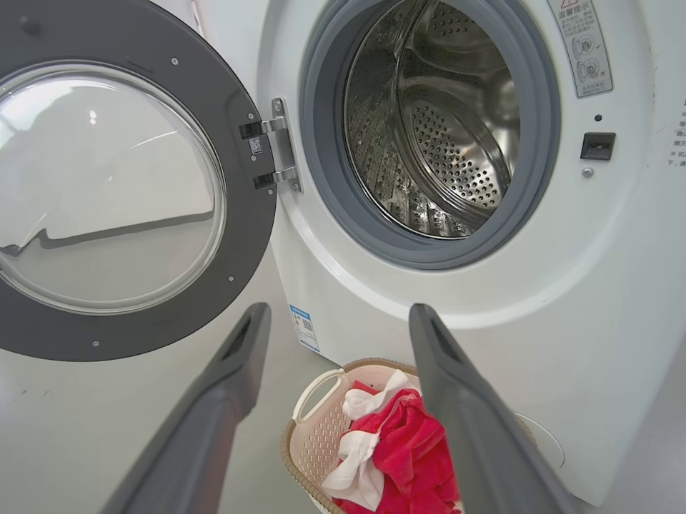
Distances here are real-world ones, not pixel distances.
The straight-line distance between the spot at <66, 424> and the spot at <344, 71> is 86 cm.
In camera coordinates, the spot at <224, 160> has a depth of 47 cm.
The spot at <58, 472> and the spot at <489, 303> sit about 77 cm from each other.
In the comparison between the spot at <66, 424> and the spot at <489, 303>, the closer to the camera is the spot at <489, 303>.
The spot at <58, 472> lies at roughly 59 cm from the camera.
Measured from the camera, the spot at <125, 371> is 81 cm away.
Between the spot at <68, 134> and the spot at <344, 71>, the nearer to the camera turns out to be the spot at <68, 134>.
